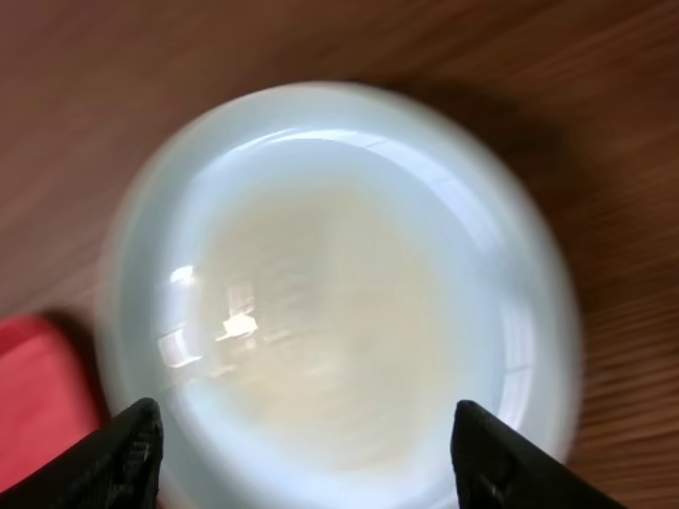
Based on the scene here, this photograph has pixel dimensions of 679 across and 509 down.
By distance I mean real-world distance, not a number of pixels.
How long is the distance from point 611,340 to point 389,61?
0.128 meters

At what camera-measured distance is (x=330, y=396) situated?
0.643 feet

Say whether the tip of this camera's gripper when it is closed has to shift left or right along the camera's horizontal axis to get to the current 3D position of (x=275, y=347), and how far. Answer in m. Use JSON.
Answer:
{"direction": "left", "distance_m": 0.022}

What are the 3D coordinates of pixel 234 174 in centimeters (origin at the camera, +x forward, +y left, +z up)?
(19.7, 4.6, 3.5)

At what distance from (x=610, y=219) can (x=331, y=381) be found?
120 millimetres

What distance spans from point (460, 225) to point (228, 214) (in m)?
0.099

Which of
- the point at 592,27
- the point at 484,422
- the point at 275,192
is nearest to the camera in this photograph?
the point at 484,422

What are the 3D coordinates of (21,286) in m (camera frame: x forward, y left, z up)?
(0.278, 0.203, -0.020)

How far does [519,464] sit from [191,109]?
0.677 feet

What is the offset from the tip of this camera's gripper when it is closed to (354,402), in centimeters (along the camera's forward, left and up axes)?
(9.8, -1.3, -2.7)

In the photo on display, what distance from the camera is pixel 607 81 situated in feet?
0.509

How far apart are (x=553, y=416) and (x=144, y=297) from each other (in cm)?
18.5

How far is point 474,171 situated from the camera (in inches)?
6.26

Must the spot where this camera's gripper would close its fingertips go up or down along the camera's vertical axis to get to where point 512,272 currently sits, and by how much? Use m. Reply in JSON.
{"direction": "up", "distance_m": 0.028}

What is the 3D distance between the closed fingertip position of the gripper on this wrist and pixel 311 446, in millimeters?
118

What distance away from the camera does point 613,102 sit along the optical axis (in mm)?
155

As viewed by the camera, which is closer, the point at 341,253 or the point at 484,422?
the point at 484,422

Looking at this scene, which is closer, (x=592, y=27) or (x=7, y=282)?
(x=592, y=27)

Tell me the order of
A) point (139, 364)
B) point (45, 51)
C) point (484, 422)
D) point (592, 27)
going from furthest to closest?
1. point (45, 51)
2. point (139, 364)
3. point (592, 27)
4. point (484, 422)

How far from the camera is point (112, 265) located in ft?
0.765

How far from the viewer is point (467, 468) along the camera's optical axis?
0.088 meters

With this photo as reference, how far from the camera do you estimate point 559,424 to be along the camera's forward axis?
162mm

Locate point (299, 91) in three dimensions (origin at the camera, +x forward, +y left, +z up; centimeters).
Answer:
(16.9, 1.5, 6.0)

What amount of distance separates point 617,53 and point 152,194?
187mm

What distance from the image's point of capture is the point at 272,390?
20.7cm

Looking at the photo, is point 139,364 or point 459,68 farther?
point 139,364

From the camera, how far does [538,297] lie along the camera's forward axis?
159 millimetres
